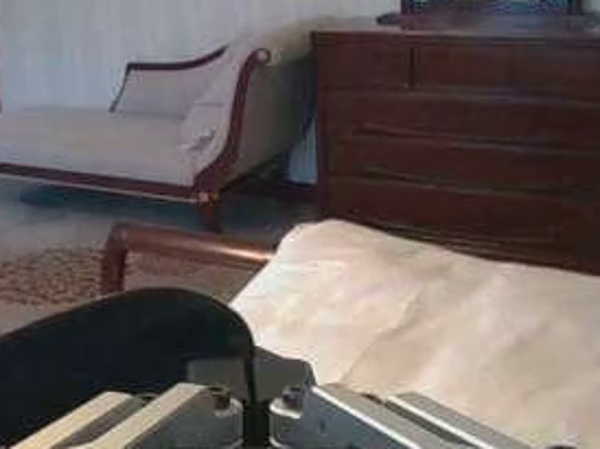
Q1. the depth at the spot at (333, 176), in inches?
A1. Roughly 137.2 in

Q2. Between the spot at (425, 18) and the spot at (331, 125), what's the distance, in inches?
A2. Roughly 21.8 in

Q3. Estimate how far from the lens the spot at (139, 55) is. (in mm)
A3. Roughly 4235 mm

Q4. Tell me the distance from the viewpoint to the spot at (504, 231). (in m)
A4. Roughly 3.283 m

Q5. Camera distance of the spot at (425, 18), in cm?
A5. Roughly 338.4 cm

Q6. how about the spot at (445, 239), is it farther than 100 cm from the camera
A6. Yes

